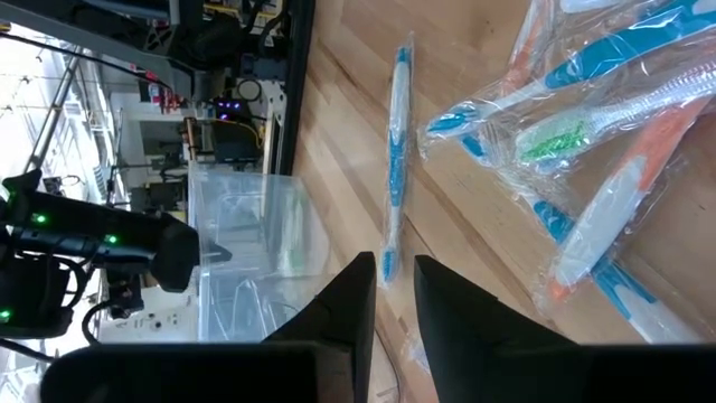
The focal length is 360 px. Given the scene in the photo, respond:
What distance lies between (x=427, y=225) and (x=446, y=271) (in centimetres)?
17.2

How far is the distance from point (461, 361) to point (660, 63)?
0.386 ft

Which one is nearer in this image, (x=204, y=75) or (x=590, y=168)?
(x=590, y=168)

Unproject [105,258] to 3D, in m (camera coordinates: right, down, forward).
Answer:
(-0.258, 0.054, 0.363)

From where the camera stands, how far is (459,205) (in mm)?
230

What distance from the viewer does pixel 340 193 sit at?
1.322 feet

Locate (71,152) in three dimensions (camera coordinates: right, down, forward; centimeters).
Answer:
(-314.4, -56.4, 388.5)

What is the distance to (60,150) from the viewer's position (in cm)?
383.6

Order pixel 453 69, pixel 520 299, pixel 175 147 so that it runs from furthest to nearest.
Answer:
pixel 175 147 > pixel 453 69 > pixel 520 299

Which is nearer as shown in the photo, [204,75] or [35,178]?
[35,178]

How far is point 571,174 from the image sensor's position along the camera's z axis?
15.4 cm

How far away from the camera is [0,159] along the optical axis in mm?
3437

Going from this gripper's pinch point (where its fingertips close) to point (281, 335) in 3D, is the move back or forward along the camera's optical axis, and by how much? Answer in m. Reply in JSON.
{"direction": "back", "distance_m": 0.048}

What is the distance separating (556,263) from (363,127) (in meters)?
0.23

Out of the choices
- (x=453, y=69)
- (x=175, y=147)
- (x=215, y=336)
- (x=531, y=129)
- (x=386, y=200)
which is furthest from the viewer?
(x=175, y=147)

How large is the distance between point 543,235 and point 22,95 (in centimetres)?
500.3

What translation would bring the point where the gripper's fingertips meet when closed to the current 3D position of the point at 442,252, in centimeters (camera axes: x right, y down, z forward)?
(4.6, 1.4, 14.0)

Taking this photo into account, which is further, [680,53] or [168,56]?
[168,56]

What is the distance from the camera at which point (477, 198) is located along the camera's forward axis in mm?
215

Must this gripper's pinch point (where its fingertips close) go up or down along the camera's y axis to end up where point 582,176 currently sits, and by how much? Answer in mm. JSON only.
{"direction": "up", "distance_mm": 31}

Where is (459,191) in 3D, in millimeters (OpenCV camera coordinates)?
(62, -8, 229)

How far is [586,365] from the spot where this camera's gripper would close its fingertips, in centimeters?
7.5

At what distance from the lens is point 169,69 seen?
412 millimetres

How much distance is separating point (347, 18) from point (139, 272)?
340 millimetres

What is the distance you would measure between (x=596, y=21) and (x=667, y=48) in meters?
0.03

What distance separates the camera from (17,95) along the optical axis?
11.701 feet

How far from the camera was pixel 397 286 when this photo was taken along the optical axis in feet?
1.01
